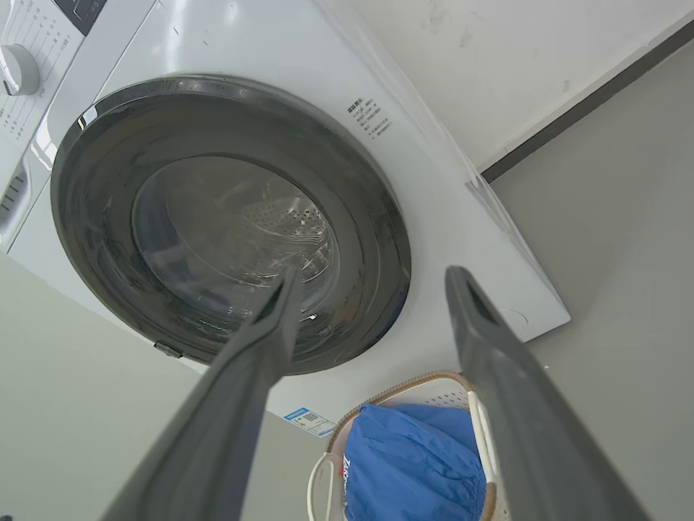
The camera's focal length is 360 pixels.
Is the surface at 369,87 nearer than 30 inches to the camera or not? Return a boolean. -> True
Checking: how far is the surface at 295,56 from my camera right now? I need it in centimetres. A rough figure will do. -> Roughly 37 centimetres.
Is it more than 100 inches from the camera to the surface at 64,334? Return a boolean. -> False
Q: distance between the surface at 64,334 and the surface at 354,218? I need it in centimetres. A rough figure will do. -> Roughly 128 centimetres.
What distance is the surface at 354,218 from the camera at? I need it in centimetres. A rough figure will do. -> Roughly 45 centimetres.
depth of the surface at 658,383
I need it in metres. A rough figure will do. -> Roughly 0.46 metres.
